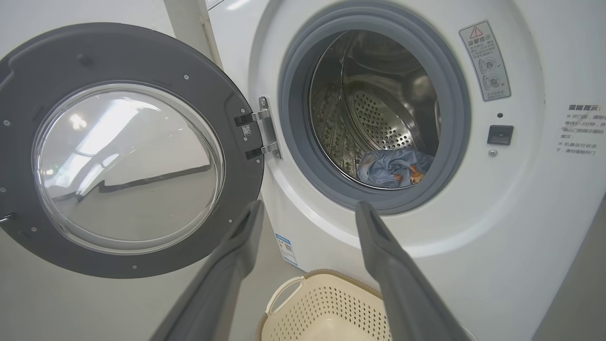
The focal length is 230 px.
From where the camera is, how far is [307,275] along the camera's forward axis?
1.758 feet

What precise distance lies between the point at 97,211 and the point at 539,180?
2.022 feet

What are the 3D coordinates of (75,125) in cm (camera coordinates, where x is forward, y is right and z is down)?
(34.1, -34.2, -9.6)

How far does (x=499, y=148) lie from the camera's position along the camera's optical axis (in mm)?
259

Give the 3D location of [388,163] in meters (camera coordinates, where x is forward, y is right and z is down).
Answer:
(0.485, 0.179, -0.053)

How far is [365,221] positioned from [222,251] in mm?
54

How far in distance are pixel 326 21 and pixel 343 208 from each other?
1.055ft

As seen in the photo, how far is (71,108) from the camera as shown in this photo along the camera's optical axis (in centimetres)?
33.3

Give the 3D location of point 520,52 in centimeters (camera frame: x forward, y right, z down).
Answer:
(20.9, 20.7, -13.0)

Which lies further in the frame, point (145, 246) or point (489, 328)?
point (145, 246)

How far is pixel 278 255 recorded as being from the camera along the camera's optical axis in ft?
2.647

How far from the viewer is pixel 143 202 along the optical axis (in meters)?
0.421

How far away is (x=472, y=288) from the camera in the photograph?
1.124 feet

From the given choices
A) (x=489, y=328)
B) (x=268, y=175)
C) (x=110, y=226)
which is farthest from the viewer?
(x=268, y=175)

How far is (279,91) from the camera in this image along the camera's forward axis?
1.466ft

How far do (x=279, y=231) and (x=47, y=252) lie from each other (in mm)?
478

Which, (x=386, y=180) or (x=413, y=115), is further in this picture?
(x=413, y=115)

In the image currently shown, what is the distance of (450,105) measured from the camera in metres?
0.270

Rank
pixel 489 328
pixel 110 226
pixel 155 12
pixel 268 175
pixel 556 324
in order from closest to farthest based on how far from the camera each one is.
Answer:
pixel 556 324 < pixel 489 328 < pixel 110 226 < pixel 268 175 < pixel 155 12

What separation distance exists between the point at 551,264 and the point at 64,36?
703 millimetres

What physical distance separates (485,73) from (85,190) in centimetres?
57.5

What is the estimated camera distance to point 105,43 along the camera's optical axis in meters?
0.334

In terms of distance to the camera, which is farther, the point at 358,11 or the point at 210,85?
the point at 210,85
